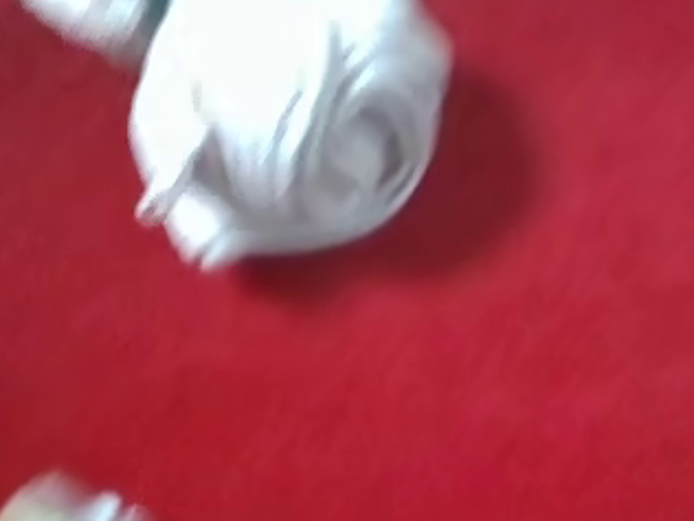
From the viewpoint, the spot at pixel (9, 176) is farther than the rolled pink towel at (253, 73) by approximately 10.6 cm.
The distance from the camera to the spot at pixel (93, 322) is 45.8 cm.
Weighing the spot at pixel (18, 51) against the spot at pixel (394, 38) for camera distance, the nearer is the spot at pixel (394, 38).
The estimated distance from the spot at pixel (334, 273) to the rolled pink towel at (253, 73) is 9.0 cm.
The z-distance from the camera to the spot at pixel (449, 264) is 44.9 cm.
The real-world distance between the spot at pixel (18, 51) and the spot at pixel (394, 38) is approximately 18.5 cm.
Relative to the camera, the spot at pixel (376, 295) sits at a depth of 44.7 cm.
